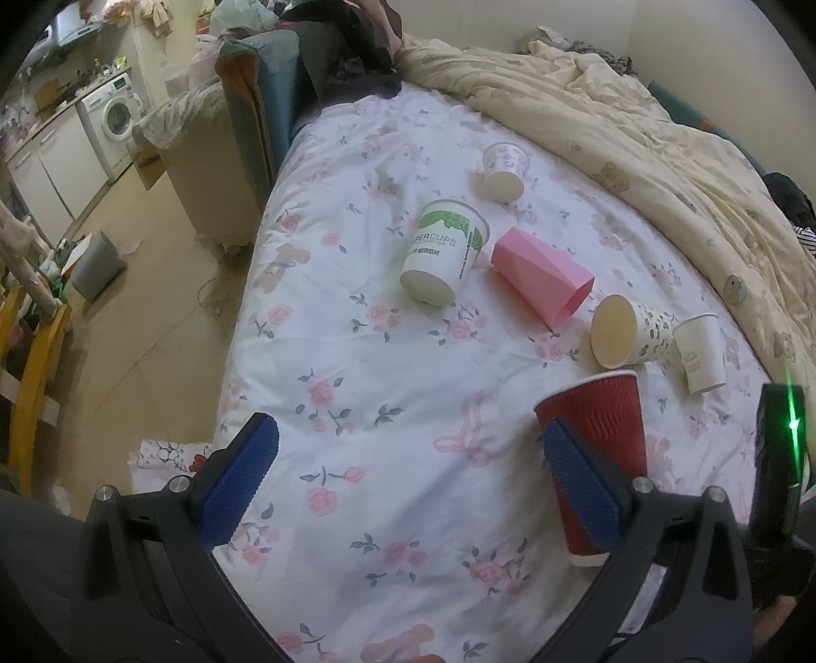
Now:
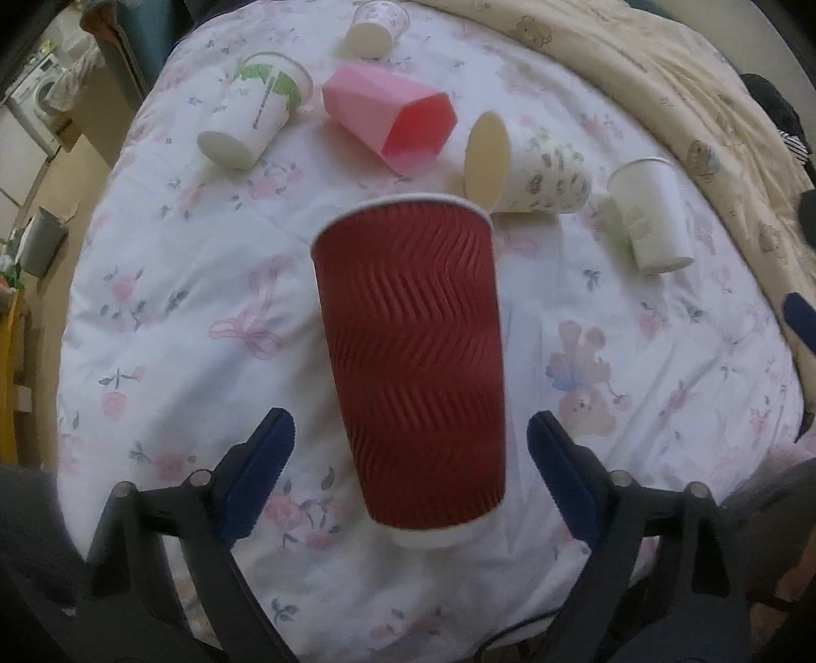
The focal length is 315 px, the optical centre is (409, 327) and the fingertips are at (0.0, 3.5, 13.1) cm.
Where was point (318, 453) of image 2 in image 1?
[517, 529]
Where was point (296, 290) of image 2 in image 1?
[496, 417]
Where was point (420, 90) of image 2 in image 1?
[579, 270]
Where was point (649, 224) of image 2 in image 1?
[700, 363]
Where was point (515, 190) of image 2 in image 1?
[634, 356]
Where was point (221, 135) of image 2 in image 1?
[434, 279]
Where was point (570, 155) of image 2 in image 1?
[662, 326]
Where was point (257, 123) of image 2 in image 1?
[462, 273]
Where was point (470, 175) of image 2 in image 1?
[594, 334]
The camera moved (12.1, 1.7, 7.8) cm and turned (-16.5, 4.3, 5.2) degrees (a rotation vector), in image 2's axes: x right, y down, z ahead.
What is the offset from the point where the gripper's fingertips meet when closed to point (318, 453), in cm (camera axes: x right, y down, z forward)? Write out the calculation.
Match in image 1: (517, 529)
Lens distortion: too large to triangulate
Depth ~ 14.8 cm
Right of the camera ~ -4.7 cm
Down from the camera ~ 6.5 cm
From the fingertips = (right, down, depth) - fingertips = (-4.7, 6.5, 14.8) - (0.0, 3.5, 13.1) = (-4.7, 3.0, 1.7) cm
If I closed now, would that point be between the fingertips? no
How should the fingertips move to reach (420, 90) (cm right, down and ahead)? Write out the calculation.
Match in image 1: (579, 270)
Lens distortion: too large to triangulate
Depth ~ 15.8 cm
Right of the camera ~ 0.7 cm
Down from the camera ~ -15.1 cm
From the fingertips = (right, down, depth) - fingertips = (0.7, -15.1, 15.8) - (0.0, 3.5, 13.1) = (0.7, -18.6, 2.7) cm
If I closed now, would that point be between the fingertips? no
